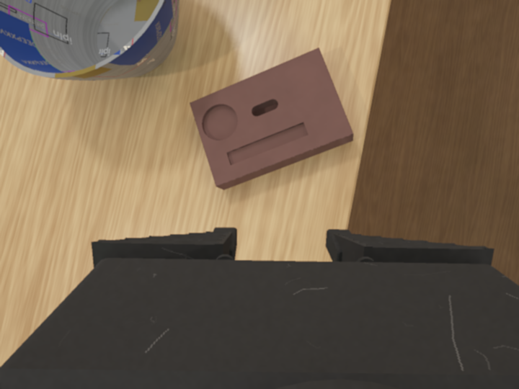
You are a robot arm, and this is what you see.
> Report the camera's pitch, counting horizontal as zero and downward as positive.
76°
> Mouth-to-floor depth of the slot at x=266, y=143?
4 mm
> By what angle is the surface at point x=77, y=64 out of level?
64°
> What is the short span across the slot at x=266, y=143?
14 mm
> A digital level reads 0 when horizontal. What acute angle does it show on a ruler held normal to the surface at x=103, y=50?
90°
